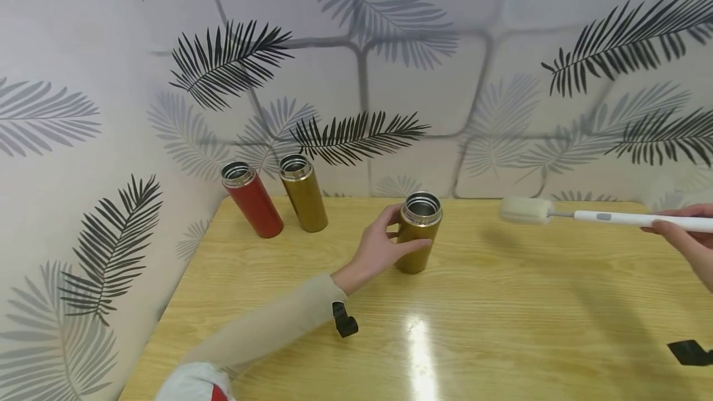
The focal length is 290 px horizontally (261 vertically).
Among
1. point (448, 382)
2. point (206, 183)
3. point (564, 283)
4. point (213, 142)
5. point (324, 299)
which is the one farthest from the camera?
point (206, 183)

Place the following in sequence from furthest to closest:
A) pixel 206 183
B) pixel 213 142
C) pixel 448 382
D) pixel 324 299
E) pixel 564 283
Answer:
1. pixel 206 183
2. pixel 213 142
3. pixel 564 283
4. pixel 448 382
5. pixel 324 299

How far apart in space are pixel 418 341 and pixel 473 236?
26.5 cm

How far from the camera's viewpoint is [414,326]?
1.613ft

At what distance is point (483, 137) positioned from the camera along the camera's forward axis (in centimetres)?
55.3

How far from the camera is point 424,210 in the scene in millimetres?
451

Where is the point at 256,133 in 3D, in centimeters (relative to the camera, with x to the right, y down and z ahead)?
(-20.0, -15.2, 57.9)

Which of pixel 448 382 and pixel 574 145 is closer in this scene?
pixel 448 382

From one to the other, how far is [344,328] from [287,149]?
15.87 inches

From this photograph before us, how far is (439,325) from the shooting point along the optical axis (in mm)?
487

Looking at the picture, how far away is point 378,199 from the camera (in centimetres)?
71.5

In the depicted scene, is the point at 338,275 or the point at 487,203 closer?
the point at 338,275

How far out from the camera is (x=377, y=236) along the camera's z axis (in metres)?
0.439

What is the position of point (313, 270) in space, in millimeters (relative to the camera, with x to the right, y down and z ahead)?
(-85, 157, 589)

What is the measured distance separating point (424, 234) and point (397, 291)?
159 millimetres

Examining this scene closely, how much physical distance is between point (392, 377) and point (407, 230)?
259 mm

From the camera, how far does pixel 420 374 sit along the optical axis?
1.484 ft

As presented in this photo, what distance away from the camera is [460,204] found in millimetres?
681

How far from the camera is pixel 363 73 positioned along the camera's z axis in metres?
0.467

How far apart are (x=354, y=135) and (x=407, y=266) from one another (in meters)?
0.302

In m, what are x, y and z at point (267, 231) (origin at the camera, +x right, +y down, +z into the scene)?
(-0.195, 0.074, 0.640)

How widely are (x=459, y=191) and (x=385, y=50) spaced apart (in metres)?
0.387
